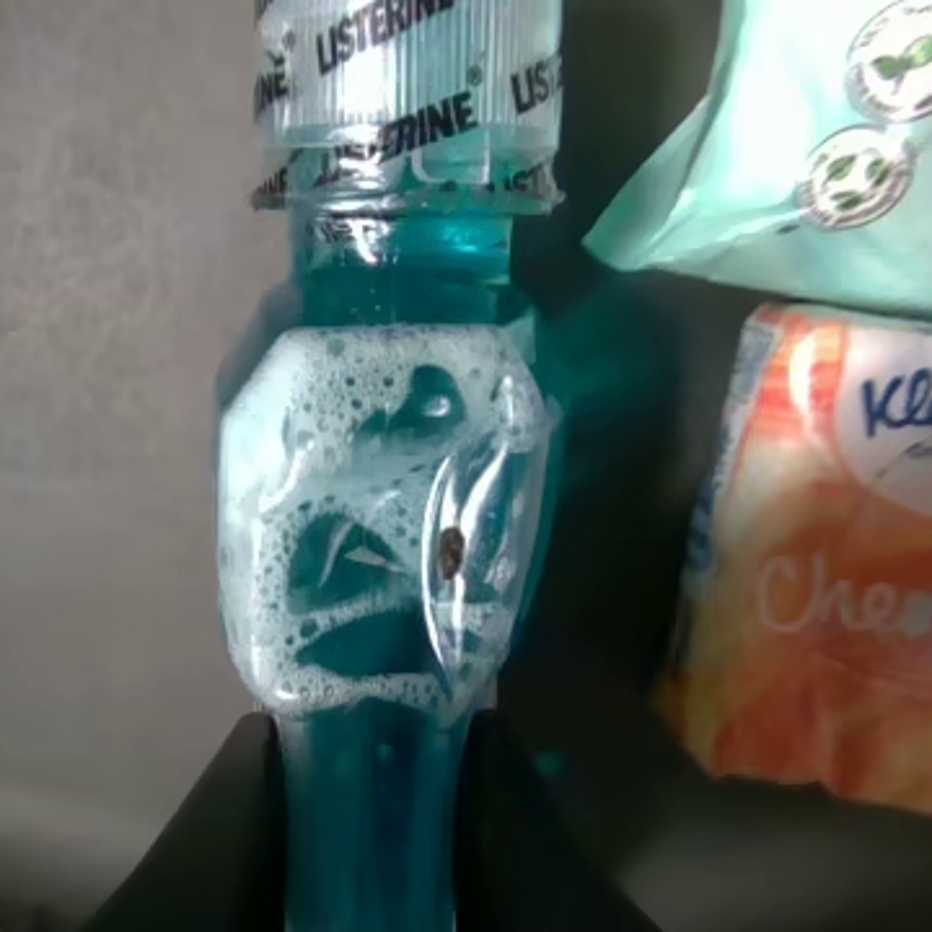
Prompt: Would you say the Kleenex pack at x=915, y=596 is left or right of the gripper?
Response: Right, that's it.

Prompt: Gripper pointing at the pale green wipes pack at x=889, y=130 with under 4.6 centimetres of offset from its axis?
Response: no

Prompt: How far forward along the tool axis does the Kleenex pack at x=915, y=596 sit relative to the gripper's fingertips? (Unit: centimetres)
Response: About 3.1 centimetres.

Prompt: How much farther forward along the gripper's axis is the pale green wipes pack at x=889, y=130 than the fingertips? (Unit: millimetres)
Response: Approximately 50 millimetres.

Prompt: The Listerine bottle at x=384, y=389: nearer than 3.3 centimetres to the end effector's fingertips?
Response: no

